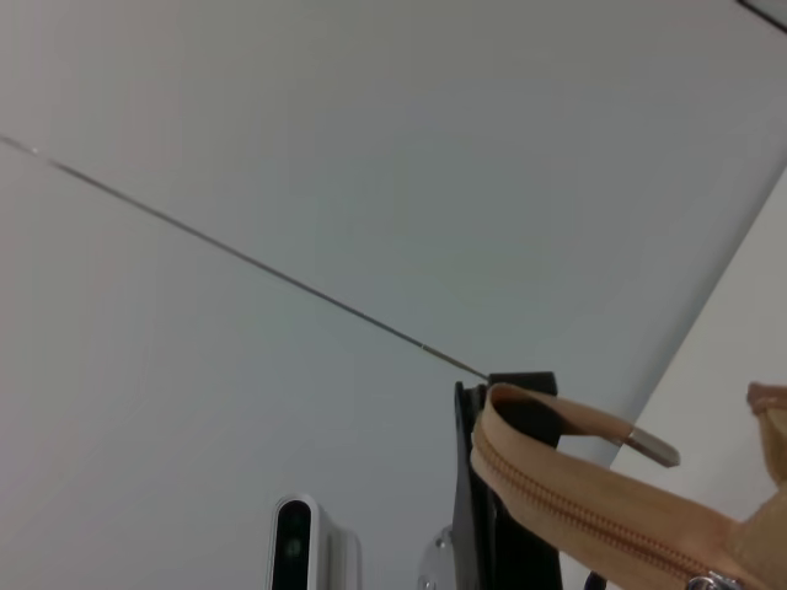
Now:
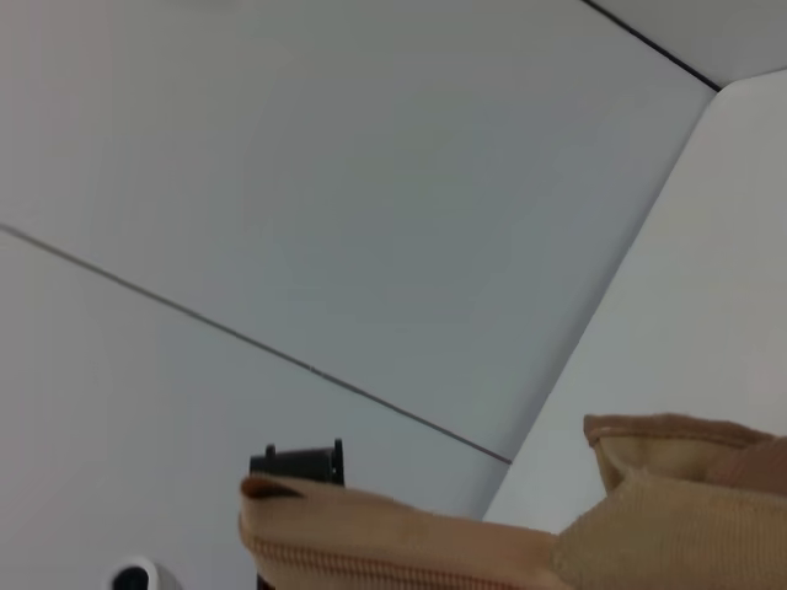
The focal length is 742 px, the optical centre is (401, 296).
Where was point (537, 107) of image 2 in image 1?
[655, 86]
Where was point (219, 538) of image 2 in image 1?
[337, 504]
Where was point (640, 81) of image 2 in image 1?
[763, 58]
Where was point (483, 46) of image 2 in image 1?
[600, 26]
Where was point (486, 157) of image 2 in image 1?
[600, 139]
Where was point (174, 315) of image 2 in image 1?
[297, 293]
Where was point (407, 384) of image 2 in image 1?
[516, 363]
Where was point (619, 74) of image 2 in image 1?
[741, 51]
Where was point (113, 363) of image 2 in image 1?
[243, 337]
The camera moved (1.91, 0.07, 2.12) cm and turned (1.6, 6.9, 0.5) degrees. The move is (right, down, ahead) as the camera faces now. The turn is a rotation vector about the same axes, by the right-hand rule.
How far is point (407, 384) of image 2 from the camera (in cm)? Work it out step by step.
Same point in image 1: (516, 363)
Lens distortion: small
Corrected for the turn = (516, 363) rotated by (-1.6, -6.9, -0.5) degrees = (427, 382)
Parallax in x = 427 - 407 = 20 px
Pixels from centre = 427 - 401 = 26 px
Depth = (focal length * move right - pixels from centre * move ahead) / parallax = (742 * 1.91 - 26 * 2.12) / 20 = (1417.22 - 55.12) / 20 = 1362.1 / 20 = 68.1 cm
